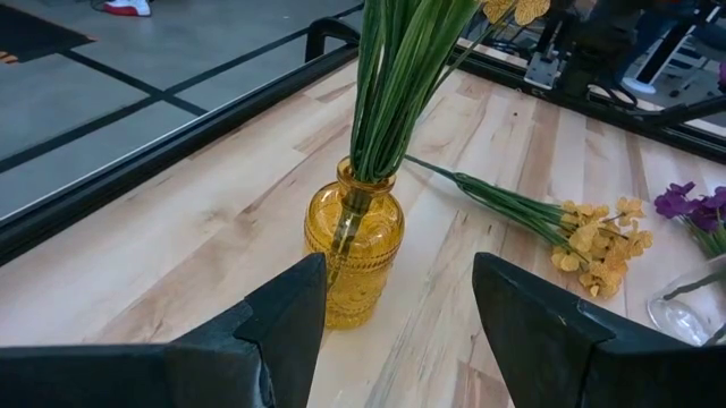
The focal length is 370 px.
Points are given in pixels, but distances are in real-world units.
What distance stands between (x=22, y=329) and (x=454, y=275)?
1.020ft

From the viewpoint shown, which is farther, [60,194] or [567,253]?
[567,253]

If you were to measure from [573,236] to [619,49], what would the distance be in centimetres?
40.1

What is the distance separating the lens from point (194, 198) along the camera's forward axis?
1.108 feet

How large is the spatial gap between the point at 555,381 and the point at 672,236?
483 millimetres

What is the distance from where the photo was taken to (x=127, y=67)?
2186 millimetres

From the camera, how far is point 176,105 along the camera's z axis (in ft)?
6.503

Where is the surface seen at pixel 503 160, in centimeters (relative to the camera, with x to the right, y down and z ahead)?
(18.0, -6.2, 48.2)

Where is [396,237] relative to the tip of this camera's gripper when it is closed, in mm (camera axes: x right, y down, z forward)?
(8, -1, 114)

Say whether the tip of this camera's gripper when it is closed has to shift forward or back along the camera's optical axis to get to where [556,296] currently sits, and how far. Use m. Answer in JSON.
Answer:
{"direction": "back", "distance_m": 0.034}

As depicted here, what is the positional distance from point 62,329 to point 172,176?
0.162m

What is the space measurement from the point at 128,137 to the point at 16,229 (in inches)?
68.49

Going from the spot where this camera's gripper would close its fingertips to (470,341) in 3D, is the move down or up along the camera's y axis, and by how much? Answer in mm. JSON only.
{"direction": "down", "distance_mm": 84}

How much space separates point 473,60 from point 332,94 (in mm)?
332

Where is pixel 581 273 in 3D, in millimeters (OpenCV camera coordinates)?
(207, 64, 351)

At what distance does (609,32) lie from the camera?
0.562 meters

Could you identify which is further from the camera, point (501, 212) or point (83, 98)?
point (83, 98)

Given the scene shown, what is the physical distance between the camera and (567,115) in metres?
0.627

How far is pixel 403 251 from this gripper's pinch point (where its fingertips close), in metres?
0.229

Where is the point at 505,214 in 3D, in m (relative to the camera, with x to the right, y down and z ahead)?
(0.147, 0.008, 0.388)

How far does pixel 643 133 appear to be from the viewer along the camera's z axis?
2.017ft

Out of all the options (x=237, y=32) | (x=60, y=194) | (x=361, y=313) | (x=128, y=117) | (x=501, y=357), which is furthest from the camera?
(x=237, y=32)

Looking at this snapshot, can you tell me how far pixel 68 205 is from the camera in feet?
0.954

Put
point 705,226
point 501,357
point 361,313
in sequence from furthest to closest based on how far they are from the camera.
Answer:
point 705,226, point 361,313, point 501,357

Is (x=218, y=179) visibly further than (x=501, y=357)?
Yes

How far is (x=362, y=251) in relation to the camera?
214mm

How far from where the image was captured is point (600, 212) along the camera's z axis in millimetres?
353
